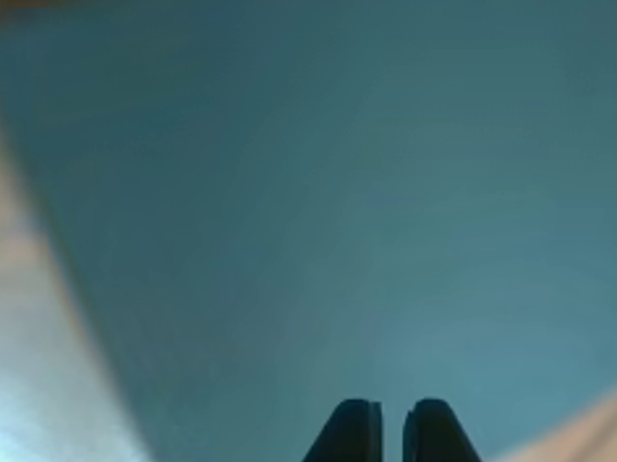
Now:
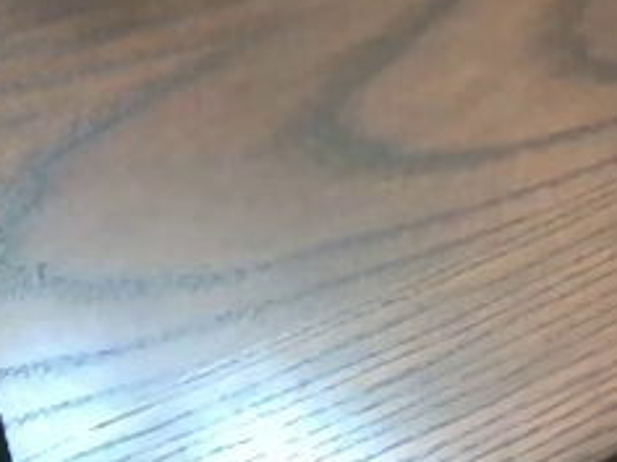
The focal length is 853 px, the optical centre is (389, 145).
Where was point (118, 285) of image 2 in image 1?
out of view
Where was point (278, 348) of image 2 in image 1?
out of view
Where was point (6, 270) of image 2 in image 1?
out of view
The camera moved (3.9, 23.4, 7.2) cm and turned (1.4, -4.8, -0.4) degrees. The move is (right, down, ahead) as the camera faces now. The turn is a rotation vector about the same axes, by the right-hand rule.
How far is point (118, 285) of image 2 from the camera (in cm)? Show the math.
Same point in image 1: out of view, so can't triangulate
Estimated depth ≈ 27.3 cm
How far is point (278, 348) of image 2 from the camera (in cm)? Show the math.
Same point in image 1: out of view, so can't triangulate
Estimated depth ≈ 29.0 cm
